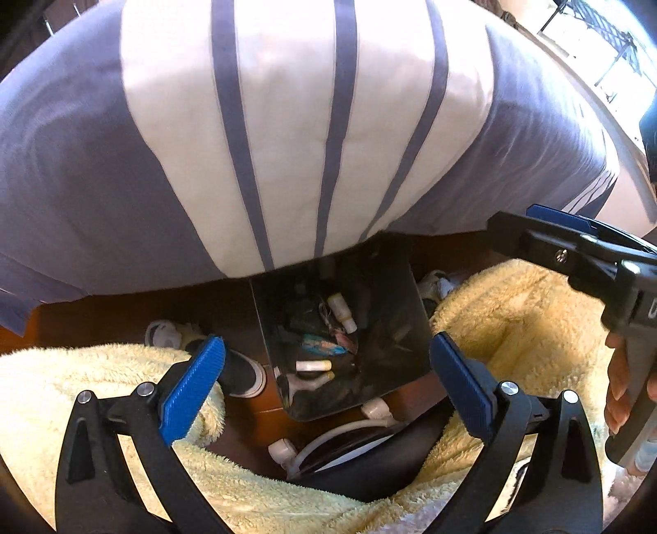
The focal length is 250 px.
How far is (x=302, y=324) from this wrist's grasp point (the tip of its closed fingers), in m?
0.339

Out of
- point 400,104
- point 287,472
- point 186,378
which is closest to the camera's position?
point 186,378

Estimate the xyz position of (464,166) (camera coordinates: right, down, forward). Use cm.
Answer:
(10.7, -7.9, 17.1)

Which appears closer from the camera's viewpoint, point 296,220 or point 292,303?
point 296,220

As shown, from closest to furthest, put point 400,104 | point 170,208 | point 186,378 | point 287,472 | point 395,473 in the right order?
point 186,378
point 400,104
point 170,208
point 395,473
point 287,472

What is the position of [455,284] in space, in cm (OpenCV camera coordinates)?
(29.5, 4.3, 54.3)

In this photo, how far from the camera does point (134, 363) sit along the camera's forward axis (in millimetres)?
193

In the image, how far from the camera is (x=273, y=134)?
0.371 feet

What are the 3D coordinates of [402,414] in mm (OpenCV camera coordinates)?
(146, 297, 432)

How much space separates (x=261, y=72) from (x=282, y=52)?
0.013m

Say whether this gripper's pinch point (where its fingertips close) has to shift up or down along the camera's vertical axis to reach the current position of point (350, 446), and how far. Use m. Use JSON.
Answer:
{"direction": "down", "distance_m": 0.203}

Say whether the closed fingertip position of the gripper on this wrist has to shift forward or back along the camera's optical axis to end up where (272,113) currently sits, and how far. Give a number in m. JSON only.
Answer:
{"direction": "back", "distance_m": 0.029}

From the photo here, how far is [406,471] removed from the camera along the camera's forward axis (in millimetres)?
217

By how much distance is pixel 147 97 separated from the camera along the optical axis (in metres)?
0.070

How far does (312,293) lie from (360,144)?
37.1 centimetres

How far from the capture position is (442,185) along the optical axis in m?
0.202

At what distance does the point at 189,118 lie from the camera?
0.289 feet

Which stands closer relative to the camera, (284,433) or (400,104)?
(400,104)

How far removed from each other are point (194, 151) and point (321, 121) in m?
0.066

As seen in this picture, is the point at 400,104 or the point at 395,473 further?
the point at 395,473

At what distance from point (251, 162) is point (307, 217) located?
0.076 metres

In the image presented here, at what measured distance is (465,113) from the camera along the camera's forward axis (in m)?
0.118

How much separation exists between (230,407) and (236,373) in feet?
0.259

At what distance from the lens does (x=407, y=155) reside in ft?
0.496

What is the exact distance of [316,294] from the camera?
1.586 feet

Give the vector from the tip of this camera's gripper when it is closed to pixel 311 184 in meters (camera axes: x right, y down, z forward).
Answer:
(-0.011, -0.087, 0.028)

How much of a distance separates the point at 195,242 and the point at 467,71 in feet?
0.725
